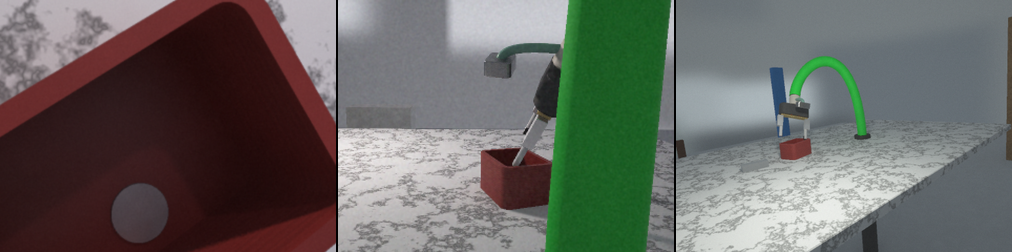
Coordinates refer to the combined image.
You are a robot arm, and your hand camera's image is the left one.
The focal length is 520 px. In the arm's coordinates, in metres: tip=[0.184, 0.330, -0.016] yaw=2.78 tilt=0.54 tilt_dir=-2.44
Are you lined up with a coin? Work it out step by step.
Coin: at (139, 212)
Going straight down, the gripper lands at: (115, 202)
Error right in the picture ≈ 0.009 m
Error up in the picture ≈ -0.004 m
Picture right, in the arm's axes = (cos(yaw), sin(yaw)) = (cos(2.78), sin(2.78)) = (-0.935, 0.354)
Picture up, in the arm's axes = (-sin(yaw), cos(yaw)) = (-0.354, -0.935)
Move = error right * picture right + error up * picture up = 0.009 * (-0.935, 0.354) + (-0.004) * (-0.354, -0.935) = (-0.007, 0.007) m
Target = tip + move = (0.184, 0.330) + (-0.007, 0.007) = (0.177, 0.337) m
Length of the move = sqrt((-0.007)^2 + 0.007^2) = 0.010 m
Lined up (within 0.02 m)? 0.010 < 0.02, so yes
